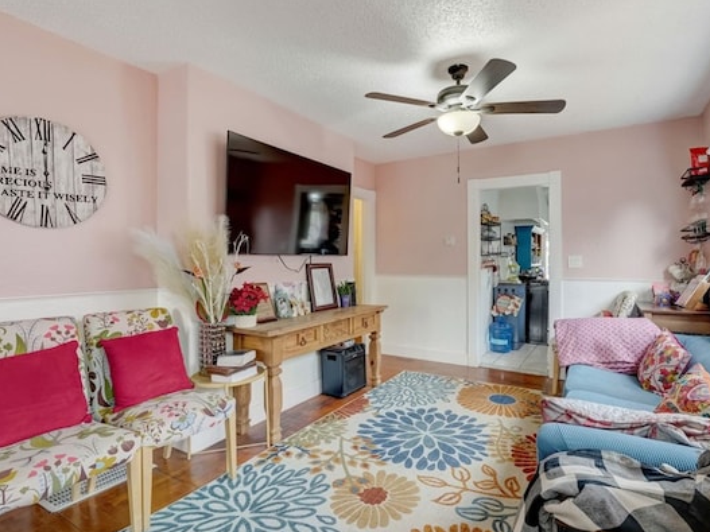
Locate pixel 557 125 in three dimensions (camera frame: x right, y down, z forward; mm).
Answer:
(1928, -1331, 3543)

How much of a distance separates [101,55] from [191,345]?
1.90 metres

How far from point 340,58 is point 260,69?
22.7 inches

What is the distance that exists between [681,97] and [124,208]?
13.6ft

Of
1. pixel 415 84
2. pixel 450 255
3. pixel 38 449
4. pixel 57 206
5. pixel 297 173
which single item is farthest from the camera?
pixel 450 255

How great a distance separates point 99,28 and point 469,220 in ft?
11.6

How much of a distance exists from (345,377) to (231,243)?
5.06 feet

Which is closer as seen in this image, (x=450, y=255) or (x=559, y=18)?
(x=559, y=18)

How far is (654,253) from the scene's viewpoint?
3.41m

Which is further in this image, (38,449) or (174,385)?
(174,385)

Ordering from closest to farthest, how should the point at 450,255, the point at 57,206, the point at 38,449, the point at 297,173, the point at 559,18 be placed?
the point at 38,449, the point at 559,18, the point at 57,206, the point at 297,173, the point at 450,255

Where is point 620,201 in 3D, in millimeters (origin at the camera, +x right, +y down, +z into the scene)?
(2584, -628, 3563)

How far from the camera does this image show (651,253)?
342 cm

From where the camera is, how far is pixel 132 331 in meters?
2.35

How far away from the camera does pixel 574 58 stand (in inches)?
92.1

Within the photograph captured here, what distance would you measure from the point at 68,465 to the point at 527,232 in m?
6.75

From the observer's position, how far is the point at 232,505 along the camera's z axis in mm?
1989

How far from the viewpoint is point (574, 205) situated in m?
3.79

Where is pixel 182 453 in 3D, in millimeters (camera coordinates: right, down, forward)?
(-1107, 1217, 2592)

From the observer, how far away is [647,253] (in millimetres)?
3439

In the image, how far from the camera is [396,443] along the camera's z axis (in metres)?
2.56

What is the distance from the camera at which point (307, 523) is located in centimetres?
182

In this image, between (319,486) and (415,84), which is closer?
(319,486)
